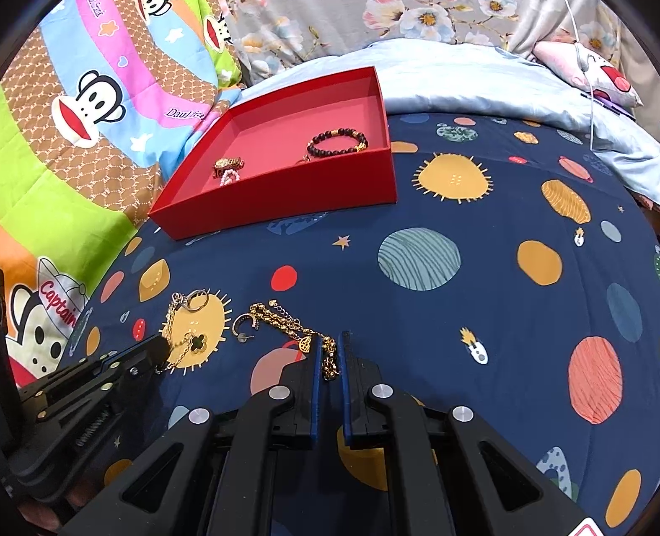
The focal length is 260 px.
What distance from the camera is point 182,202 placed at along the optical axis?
200mm

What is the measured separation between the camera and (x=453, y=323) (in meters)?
0.118

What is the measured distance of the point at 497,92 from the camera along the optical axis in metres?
0.273

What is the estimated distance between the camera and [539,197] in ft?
0.511

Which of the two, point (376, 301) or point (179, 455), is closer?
point (179, 455)

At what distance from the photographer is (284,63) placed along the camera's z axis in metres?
0.900

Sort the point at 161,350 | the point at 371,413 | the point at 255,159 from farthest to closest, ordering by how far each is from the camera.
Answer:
the point at 255,159 > the point at 161,350 > the point at 371,413

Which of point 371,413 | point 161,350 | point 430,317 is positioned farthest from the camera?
point 161,350

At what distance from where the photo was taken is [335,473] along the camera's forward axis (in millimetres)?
86

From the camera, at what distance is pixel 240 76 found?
0.776 metres

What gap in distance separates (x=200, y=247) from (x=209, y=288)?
0.187ft

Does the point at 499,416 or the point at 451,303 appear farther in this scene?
the point at 451,303

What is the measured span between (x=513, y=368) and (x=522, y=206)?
0.418 ft

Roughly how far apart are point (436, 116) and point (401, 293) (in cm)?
30.0

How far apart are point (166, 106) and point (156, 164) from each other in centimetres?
26.1

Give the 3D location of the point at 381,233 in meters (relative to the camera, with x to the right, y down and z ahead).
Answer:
(0.034, -0.023, 0.169)

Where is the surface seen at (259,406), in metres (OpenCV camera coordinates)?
(-0.020, 0.040, 0.065)

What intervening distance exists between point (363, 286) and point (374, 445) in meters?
0.096

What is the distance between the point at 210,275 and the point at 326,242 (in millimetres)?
97

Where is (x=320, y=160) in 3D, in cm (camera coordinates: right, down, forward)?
(-0.6, -7.1, 16.0)

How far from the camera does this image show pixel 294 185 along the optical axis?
0.589ft

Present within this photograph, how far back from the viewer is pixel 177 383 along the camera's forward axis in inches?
5.31
